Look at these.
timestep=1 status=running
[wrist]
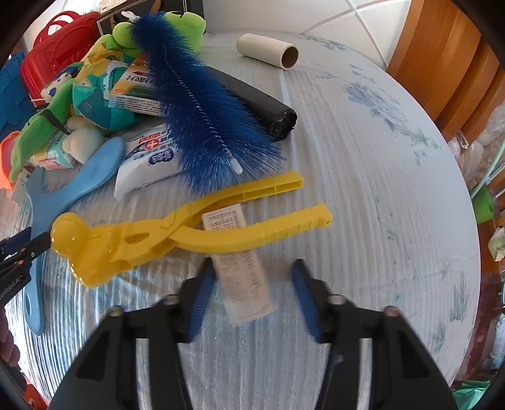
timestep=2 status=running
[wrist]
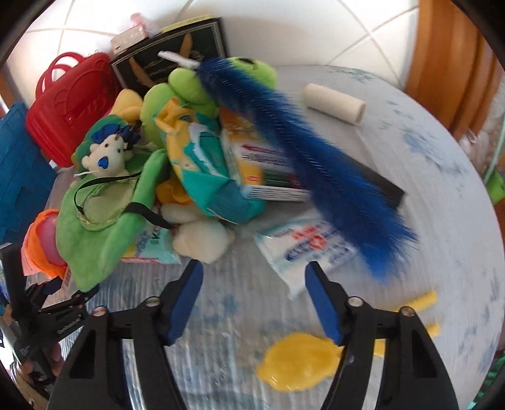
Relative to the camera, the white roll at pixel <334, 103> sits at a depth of 250 millimetres.
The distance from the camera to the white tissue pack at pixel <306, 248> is 164 millimetres.
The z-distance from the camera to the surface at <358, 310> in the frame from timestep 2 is 65 millimetres.
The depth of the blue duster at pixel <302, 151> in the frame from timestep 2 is 171 millimetres.
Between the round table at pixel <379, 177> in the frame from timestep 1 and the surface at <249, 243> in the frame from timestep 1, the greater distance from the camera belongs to the round table at pixel <379, 177> in the frame from timestep 1.
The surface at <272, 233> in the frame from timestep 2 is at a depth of 185 millimetres.
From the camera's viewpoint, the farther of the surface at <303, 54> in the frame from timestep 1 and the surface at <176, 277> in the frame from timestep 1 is the surface at <303, 54> in the frame from timestep 1.
